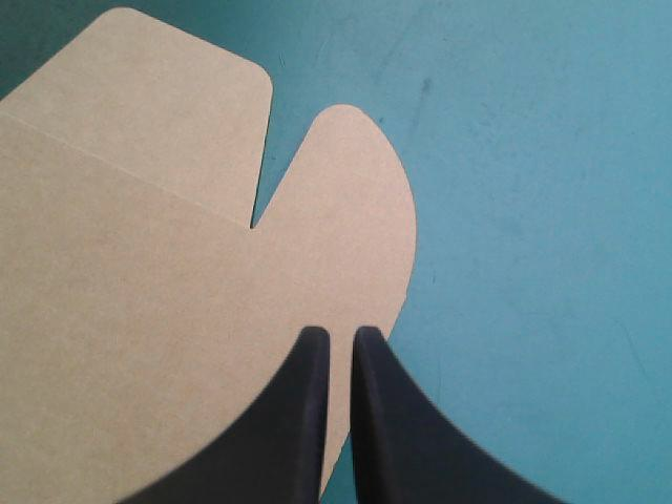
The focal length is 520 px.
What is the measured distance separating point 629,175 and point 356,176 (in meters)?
0.166

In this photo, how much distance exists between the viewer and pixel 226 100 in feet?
1.087

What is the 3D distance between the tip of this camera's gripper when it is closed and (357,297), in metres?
0.183

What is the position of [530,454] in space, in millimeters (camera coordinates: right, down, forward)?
(107, 124, 286)

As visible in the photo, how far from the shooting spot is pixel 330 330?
0.301 meters

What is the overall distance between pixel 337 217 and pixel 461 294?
8.6 centimetres

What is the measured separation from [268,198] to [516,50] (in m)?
0.186

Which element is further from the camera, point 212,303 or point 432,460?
point 212,303

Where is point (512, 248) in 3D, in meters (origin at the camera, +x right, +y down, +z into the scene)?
(0.106, 0.012, 0.311)

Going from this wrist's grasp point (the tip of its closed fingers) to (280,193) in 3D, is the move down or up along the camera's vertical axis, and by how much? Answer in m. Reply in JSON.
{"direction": "up", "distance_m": 0.053}

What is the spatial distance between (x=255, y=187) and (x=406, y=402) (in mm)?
247

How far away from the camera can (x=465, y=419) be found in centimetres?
29.0

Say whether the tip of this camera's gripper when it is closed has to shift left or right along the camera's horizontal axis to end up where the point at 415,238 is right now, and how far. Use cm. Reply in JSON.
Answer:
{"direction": "right", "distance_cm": 4.7}

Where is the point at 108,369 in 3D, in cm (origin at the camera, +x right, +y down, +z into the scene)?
(-12.8, 8.0, 29.6)

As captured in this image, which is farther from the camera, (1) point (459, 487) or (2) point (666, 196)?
(2) point (666, 196)

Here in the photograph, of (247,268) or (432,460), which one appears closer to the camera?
(432,460)

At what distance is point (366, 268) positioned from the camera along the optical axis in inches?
12.14

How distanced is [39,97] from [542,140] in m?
0.317

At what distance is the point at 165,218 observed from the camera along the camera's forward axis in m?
0.315

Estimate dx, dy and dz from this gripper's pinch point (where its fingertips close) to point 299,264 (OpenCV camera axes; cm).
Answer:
(-2.2, -1.0, 18.7)

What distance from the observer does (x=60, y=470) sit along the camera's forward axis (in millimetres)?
284

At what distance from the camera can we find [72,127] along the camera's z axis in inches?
12.88

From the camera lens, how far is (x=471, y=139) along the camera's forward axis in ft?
1.068

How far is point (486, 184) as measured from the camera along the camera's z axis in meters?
0.319

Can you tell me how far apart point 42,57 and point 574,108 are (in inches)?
13.42
